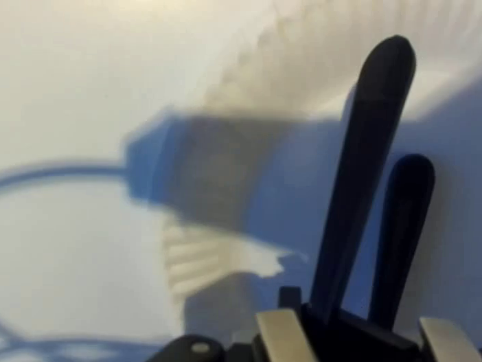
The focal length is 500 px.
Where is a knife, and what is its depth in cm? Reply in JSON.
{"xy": [406, 213], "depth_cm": 20.9}
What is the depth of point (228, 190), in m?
0.216
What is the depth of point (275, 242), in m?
0.226
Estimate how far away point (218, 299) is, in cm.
23.2
